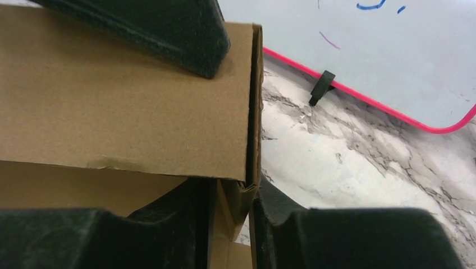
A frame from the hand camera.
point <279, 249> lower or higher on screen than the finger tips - Lower.
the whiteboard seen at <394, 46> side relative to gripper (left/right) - Right.
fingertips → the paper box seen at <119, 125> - 0.086m.
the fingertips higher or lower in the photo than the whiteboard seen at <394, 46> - Lower.
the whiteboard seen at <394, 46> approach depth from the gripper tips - 0.141m.
